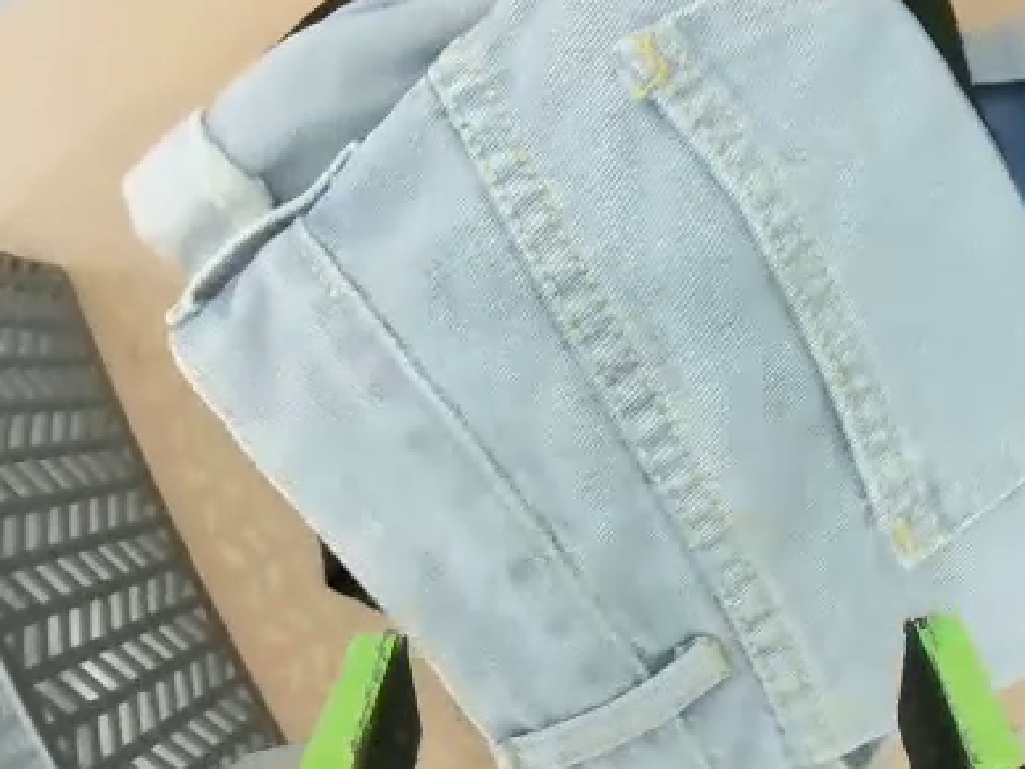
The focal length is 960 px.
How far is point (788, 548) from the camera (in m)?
0.208
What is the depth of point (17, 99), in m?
0.353
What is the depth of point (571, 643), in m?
0.209
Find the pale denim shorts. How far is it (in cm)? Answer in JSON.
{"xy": [664, 313], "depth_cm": 19.2}
